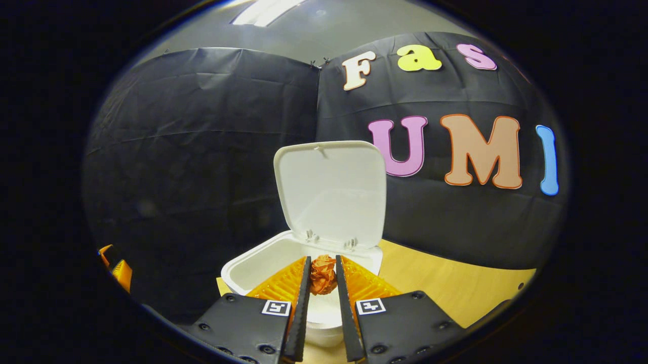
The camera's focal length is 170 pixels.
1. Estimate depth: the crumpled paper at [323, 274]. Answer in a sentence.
It's about 0.128 meters away.
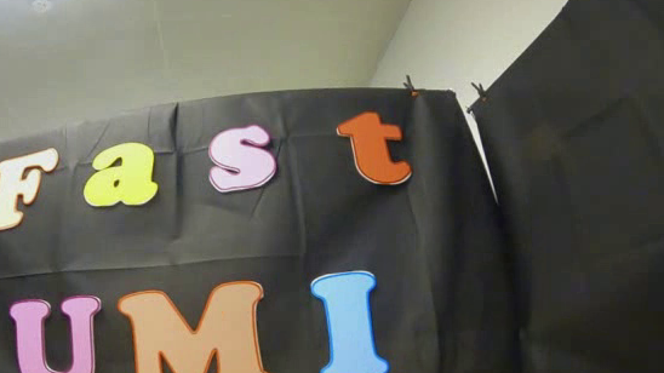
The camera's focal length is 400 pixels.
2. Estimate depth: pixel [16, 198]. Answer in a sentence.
It's about 1.021 meters away.
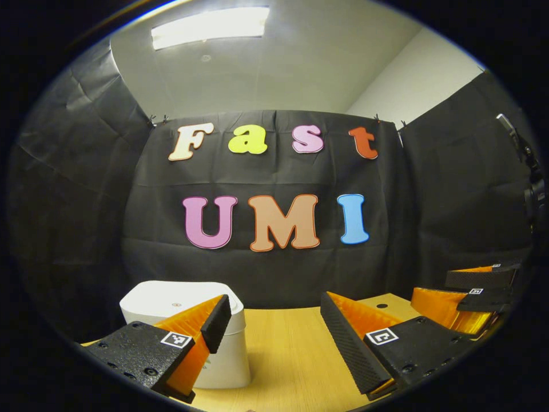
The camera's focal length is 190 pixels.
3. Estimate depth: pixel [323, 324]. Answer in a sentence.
It's about 0.494 meters away.
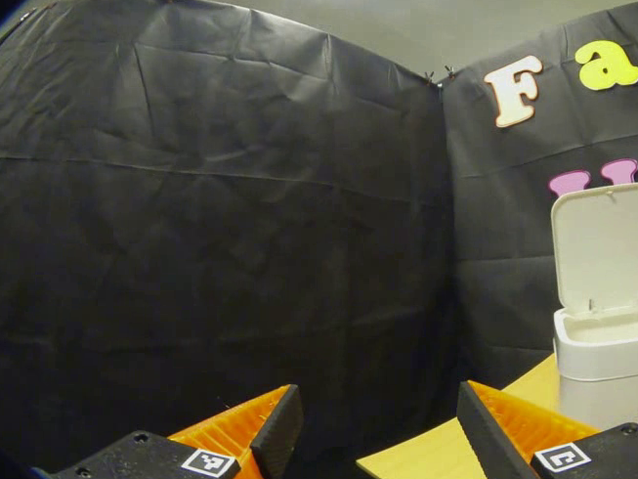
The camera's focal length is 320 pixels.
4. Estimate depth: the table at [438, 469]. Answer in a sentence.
It's about 0.344 meters away.
